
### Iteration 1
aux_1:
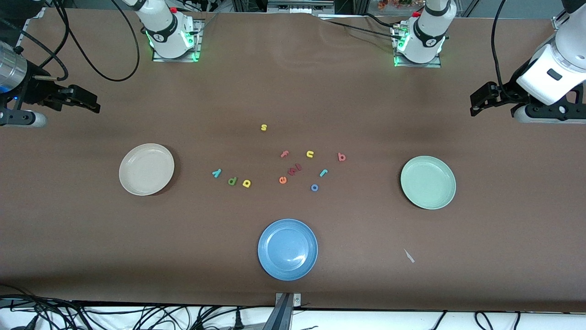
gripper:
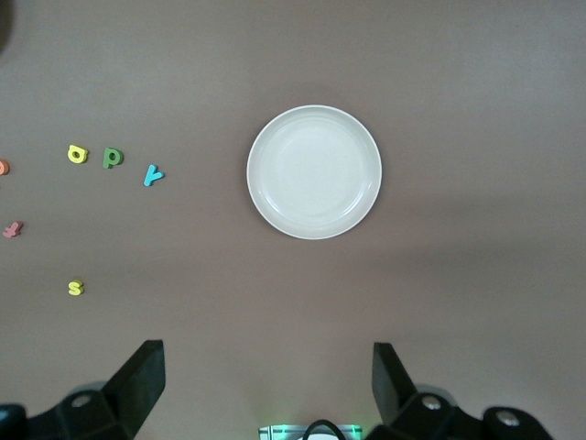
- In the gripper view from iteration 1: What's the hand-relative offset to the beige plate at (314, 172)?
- 0.044m right, then 0.091m up, then 0.391m forward

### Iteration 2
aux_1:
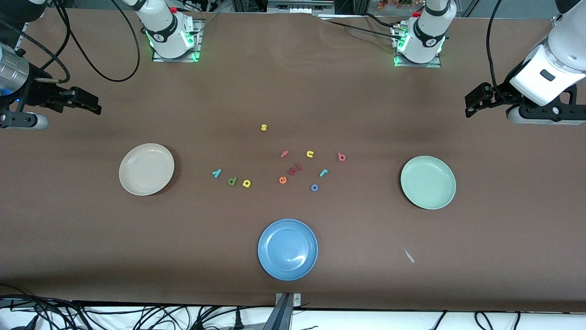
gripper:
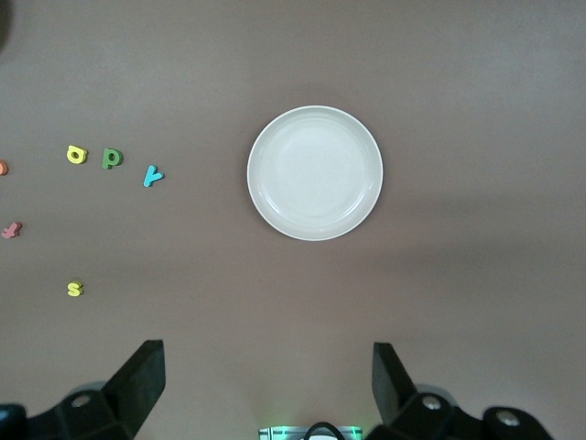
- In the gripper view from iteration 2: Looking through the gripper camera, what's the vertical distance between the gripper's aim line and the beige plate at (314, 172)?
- 0.091m up
